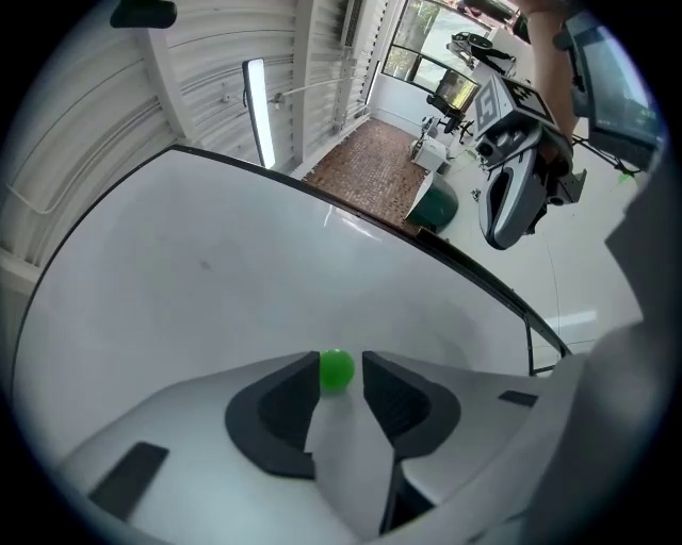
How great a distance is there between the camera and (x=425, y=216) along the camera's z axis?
2779 millimetres

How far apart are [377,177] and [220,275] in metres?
4.03

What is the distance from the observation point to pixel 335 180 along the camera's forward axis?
316.1 cm

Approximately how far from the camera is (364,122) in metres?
4.68

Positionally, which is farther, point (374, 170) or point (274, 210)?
point (374, 170)

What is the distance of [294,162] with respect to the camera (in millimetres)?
3327

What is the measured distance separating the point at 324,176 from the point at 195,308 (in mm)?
3696

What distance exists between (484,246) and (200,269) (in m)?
2.54

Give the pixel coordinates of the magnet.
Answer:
(337, 368)

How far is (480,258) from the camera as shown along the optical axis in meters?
1.69

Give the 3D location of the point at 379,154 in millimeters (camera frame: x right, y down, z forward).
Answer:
(1043, -3222, 3858)

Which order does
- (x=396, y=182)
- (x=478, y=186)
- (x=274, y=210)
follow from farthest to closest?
(x=396, y=182) > (x=478, y=186) > (x=274, y=210)

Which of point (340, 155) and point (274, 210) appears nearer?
point (274, 210)

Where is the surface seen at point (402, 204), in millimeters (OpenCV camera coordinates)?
(1264, -1387, 3148)

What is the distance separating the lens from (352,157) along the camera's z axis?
360.2cm

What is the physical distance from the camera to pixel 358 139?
159.39 inches

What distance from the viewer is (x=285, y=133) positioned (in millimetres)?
2611

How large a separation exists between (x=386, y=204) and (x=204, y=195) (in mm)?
3304
